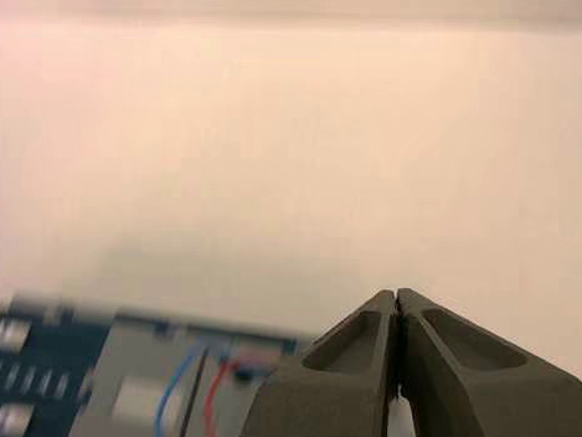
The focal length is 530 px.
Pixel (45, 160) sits 65.5 centimetres from the camera.
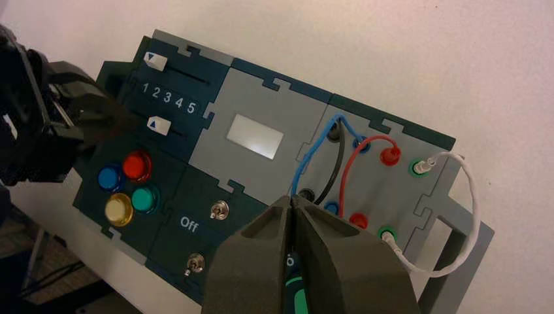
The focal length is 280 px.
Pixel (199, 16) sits 37.4 centimetres from the camera.
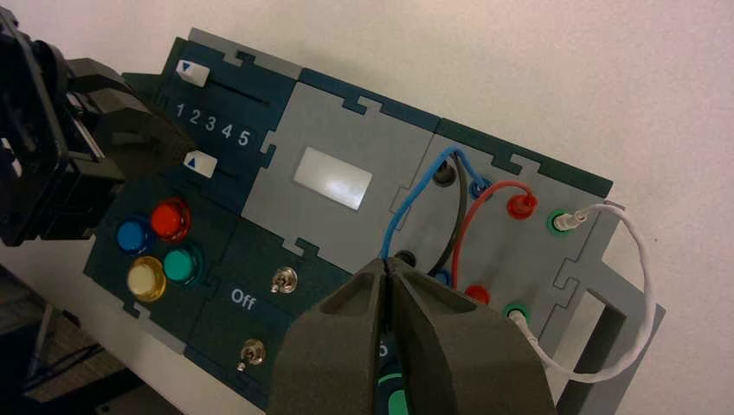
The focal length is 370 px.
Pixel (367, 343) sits 7.5 centimetres from the camera.
